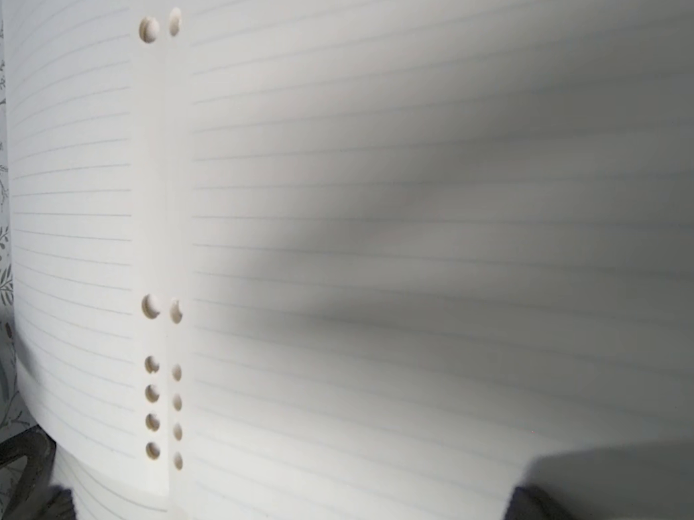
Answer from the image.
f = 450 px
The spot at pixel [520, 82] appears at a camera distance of 9.2 cm.
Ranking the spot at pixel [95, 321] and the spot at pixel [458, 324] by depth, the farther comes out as the spot at pixel [95, 321].
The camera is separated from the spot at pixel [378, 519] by 11.5 cm.
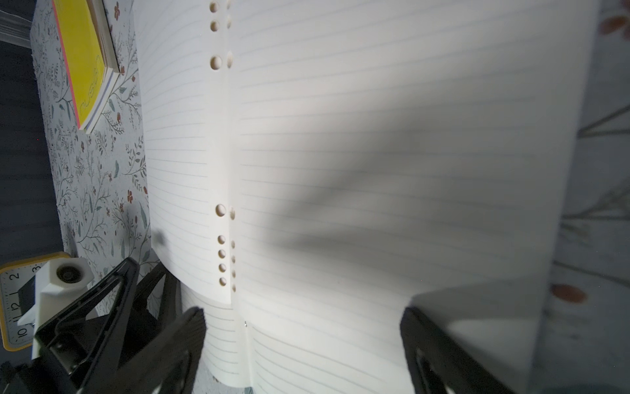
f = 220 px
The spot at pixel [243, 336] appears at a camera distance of 16.0 cm.
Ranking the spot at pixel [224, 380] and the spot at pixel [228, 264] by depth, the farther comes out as the spot at pixel [224, 380].
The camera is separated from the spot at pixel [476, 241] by 8.3 cm.
